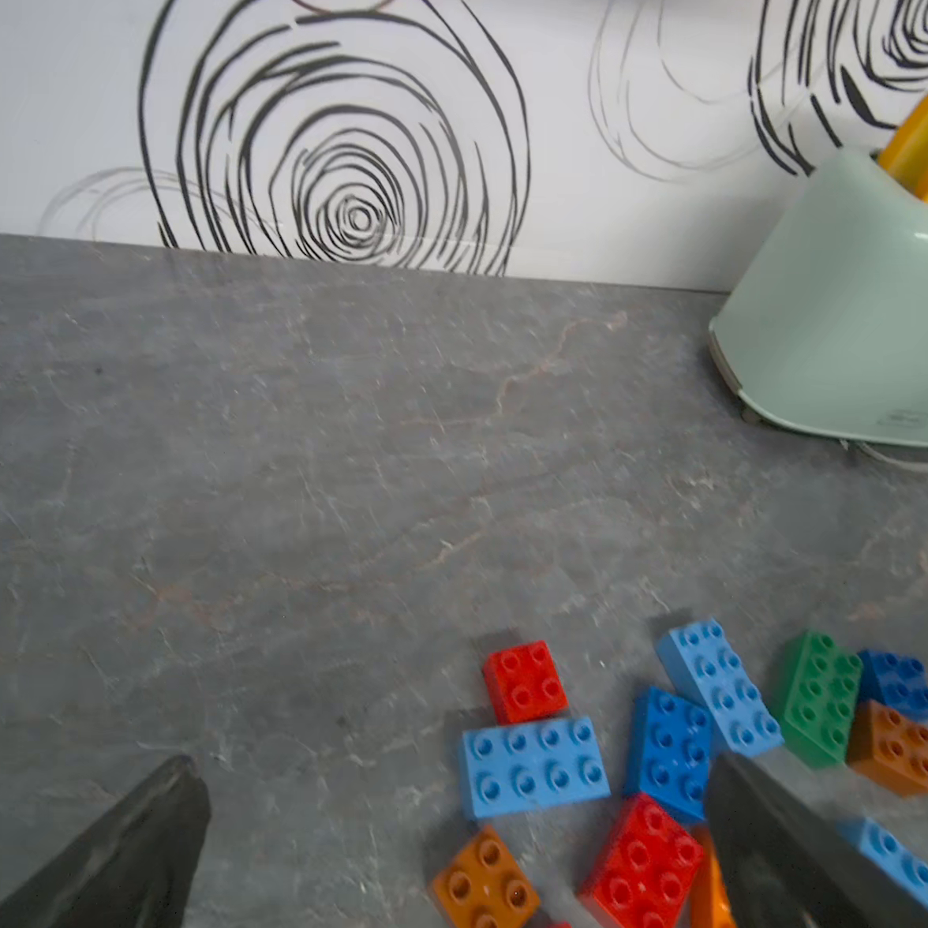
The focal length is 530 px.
Physically, the green brick seen at (822, 671) is about seven centimetres in length.
Of the green brick seen at (822, 671) and the blue brick seen at (533, 767), the one farther from the camera is the green brick.
The estimated length of the blue brick seen at (533, 767) is six centimetres.
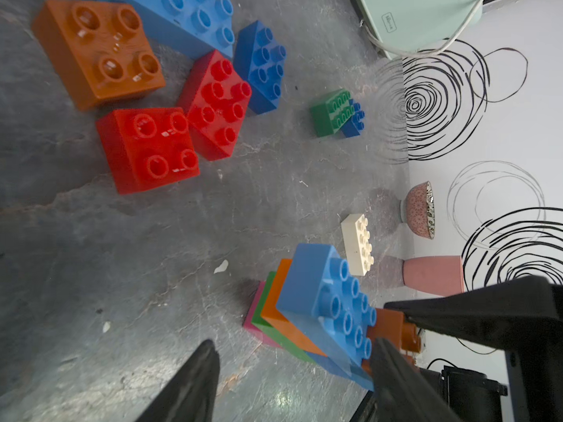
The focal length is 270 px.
Of the light blue two-by-four brick seen at (326, 307) and the patterned bowl, the one farther from the camera is the patterned bowl.
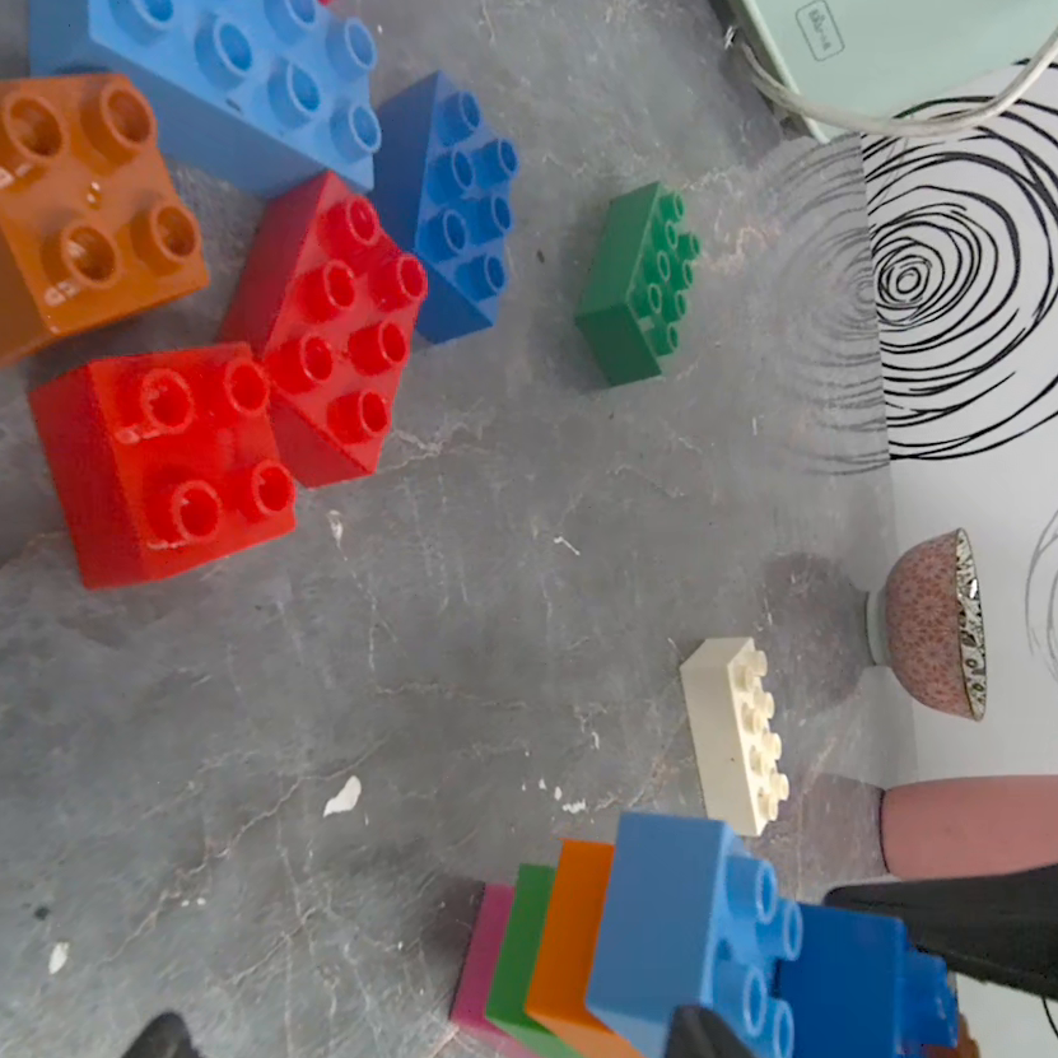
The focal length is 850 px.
Of the patterned bowl and the green brick seen at (629, 313), the one farther from the camera is the patterned bowl.
